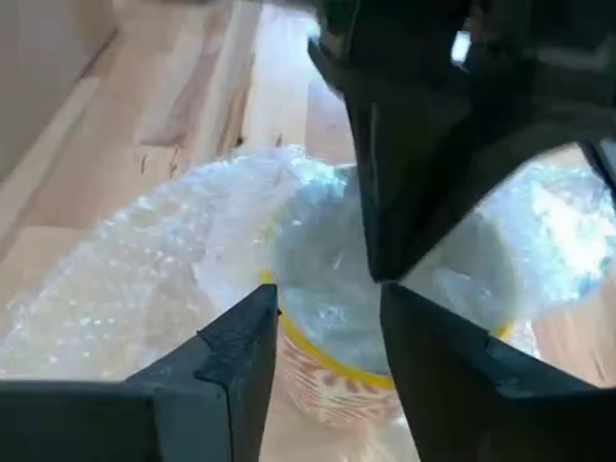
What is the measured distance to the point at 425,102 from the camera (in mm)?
116

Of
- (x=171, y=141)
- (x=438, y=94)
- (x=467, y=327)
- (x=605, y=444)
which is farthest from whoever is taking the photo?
(x=171, y=141)

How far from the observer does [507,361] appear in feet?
0.221

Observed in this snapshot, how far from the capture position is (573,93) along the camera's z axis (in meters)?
0.114

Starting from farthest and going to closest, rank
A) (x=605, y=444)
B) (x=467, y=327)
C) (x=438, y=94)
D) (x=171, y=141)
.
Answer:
(x=171, y=141), (x=438, y=94), (x=467, y=327), (x=605, y=444)

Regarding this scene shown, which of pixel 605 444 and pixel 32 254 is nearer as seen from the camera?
pixel 605 444

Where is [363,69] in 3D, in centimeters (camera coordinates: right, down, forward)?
(1.4, -4.1, 10.7)

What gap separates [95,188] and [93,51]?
0.167m

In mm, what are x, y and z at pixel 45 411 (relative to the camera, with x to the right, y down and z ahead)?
(-23, 16, 35)

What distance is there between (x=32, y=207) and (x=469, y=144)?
0.892 ft

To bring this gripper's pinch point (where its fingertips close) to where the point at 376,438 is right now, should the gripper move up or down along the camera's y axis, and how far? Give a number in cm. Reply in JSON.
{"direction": "down", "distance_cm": 8.2}

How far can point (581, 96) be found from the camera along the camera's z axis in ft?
0.378

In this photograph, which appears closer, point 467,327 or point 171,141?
point 467,327

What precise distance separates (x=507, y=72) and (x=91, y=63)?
383 millimetres

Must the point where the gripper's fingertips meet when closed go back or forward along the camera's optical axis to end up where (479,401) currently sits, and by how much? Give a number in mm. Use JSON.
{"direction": "back", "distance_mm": 47}

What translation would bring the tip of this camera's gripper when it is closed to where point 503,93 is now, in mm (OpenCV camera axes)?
(49, -58, 7)

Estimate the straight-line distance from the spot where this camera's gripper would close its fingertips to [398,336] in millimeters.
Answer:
21

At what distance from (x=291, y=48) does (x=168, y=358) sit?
16.38 inches

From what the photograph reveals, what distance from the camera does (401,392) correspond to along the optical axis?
0.323 ft

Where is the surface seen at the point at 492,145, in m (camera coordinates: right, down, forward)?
(0.053, -0.025, 0.122)

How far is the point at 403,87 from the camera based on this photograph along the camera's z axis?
0.367 feet

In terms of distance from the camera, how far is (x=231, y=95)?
1.201 ft

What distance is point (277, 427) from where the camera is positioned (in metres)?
0.202

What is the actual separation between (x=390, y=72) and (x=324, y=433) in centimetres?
16.9

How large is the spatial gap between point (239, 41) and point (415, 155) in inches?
14.19

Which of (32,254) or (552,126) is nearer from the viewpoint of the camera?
(552,126)

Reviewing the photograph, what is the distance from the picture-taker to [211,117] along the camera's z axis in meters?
0.344
